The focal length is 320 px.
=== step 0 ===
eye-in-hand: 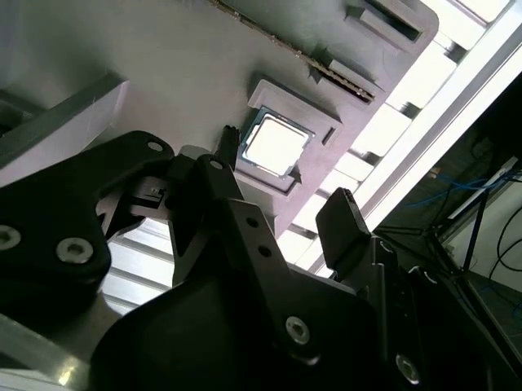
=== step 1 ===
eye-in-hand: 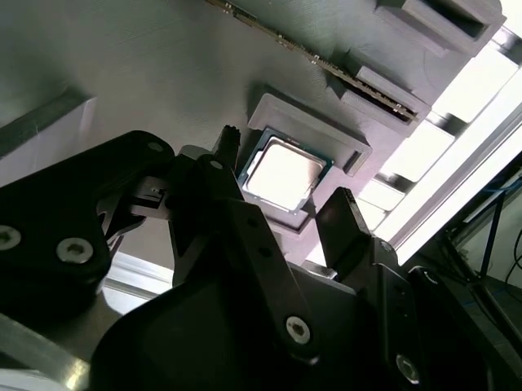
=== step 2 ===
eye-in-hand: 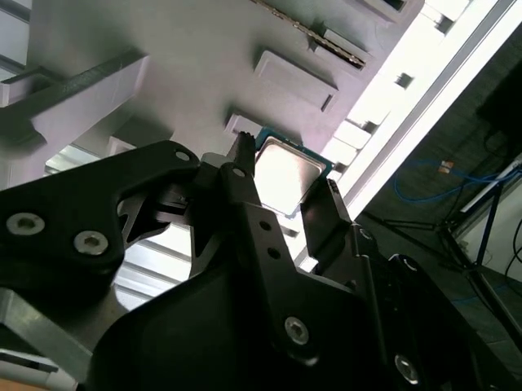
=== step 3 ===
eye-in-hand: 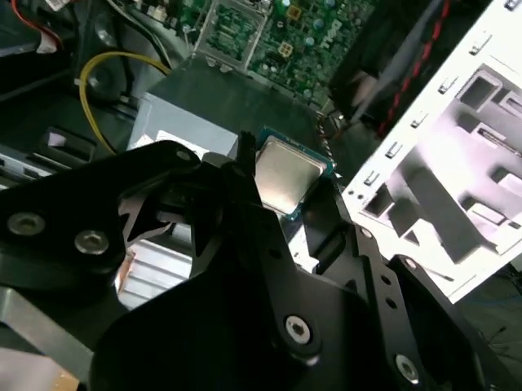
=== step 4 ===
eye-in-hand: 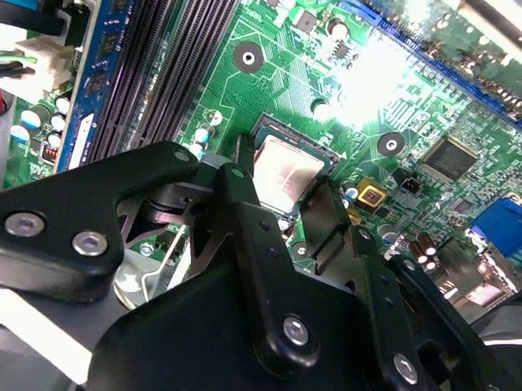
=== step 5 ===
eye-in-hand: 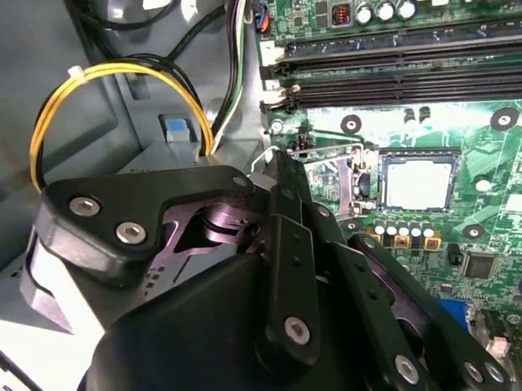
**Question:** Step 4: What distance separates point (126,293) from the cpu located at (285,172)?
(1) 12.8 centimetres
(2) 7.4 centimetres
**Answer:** (1)

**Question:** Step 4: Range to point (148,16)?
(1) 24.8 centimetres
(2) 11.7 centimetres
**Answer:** (2)

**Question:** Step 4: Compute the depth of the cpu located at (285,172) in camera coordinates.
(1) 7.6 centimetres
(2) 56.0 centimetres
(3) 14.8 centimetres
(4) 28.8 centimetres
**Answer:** (3)

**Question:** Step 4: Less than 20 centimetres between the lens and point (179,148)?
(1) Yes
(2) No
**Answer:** (1)

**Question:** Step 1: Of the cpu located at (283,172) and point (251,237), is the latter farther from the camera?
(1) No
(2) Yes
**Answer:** (1)

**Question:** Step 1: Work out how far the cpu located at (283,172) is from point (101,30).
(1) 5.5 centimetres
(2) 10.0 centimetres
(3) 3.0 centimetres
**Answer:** (2)

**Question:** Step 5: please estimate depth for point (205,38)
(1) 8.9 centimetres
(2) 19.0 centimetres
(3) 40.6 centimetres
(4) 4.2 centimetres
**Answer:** (2)

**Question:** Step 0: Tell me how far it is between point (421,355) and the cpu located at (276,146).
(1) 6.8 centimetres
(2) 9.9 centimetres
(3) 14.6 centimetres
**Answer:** (3)

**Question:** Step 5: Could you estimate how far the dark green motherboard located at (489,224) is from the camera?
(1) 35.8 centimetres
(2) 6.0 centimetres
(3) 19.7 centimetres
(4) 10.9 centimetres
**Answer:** (3)

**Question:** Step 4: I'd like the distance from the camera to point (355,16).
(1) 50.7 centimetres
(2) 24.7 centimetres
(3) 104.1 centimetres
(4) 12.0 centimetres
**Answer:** (4)

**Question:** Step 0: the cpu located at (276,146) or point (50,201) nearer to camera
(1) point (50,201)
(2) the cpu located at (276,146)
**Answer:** (1)

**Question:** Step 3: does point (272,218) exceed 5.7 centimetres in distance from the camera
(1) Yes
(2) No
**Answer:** (1)

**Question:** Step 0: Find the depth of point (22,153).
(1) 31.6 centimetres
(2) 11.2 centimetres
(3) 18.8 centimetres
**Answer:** (2)

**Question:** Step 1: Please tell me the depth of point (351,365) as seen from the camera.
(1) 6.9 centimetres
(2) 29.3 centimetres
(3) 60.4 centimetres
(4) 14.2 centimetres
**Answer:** (1)

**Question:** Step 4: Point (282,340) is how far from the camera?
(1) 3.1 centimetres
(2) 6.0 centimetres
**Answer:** (2)

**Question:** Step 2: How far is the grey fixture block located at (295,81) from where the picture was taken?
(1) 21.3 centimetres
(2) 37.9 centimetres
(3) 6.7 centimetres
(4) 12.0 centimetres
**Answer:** (1)

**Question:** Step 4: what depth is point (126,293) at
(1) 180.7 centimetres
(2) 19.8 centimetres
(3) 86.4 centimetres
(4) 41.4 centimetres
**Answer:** (2)

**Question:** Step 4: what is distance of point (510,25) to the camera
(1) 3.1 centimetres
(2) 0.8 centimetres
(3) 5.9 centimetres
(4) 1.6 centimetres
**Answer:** (3)

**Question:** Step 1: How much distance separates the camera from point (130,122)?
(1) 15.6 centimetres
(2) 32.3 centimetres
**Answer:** (1)

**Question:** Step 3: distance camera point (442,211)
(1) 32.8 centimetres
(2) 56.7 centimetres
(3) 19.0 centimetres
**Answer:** (1)

